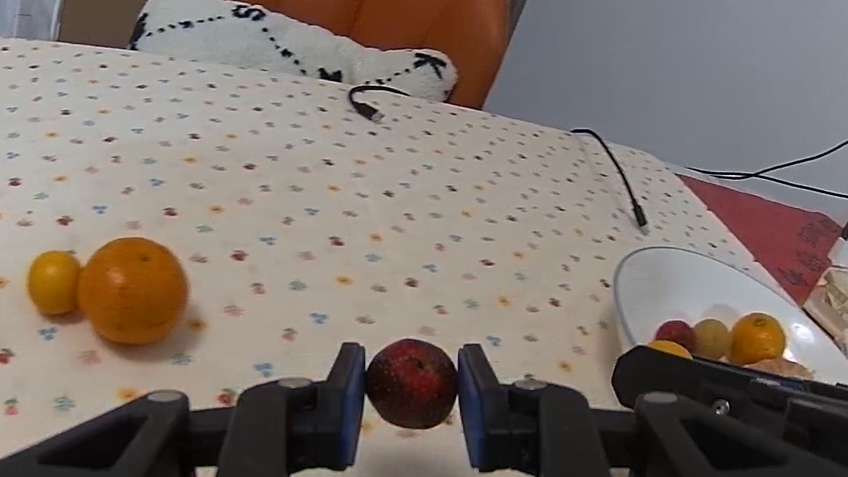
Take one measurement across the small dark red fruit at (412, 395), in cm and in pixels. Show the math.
Actual span ~ 2.2 cm
Edges: (412, 339), (412, 429)
Span in pixels = 429 - 339 = 90 px
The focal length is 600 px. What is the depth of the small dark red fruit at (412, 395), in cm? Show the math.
Distance from the camera = focal length * actual span / span in pixels = 600 * 2.2 / 90 = 14.7 cm
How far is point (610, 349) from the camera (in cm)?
31.6
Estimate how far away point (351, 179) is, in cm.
38.0
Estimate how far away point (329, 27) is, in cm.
91.7
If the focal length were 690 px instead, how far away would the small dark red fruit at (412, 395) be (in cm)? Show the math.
Distance from the camera = focal length * actual span / span in pixels = 690 * 2.2 / 90 = 16.9 cm
